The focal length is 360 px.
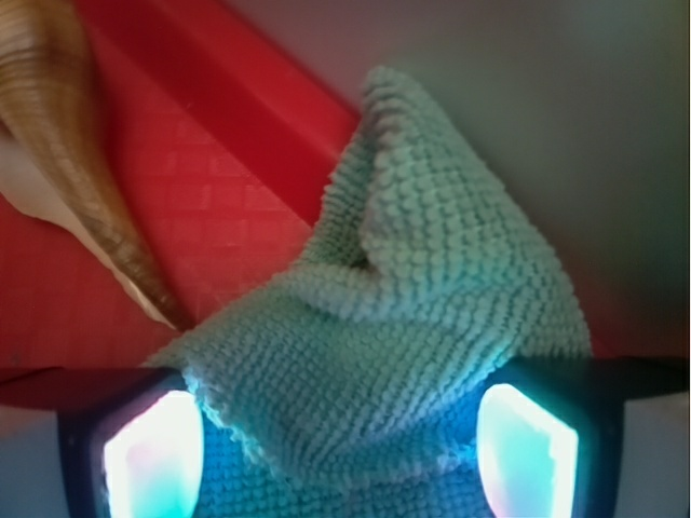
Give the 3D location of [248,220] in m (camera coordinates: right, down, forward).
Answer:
(-0.019, -0.010, 0.084)

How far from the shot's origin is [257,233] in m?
0.084

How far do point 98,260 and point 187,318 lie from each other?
0.078ft

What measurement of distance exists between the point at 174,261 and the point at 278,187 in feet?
0.097

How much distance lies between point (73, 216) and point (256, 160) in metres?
0.041

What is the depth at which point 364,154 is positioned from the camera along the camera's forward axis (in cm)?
7.6

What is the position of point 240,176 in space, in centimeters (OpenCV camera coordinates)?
(-2.1, -2.1, 8.6)

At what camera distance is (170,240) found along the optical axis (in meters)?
0.081

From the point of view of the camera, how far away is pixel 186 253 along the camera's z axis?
81 millimetres

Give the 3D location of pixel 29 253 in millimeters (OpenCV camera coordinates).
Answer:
(-67, -3, 75)

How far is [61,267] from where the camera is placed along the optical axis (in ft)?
0.248

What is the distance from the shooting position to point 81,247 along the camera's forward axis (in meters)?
0.077

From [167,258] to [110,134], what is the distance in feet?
0.114

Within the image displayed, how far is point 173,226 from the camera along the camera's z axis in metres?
0.081

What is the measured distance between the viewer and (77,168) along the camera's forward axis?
0.070m

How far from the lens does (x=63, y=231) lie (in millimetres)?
77

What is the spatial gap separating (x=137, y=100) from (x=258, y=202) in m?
0.040

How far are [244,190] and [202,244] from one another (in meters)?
0.016
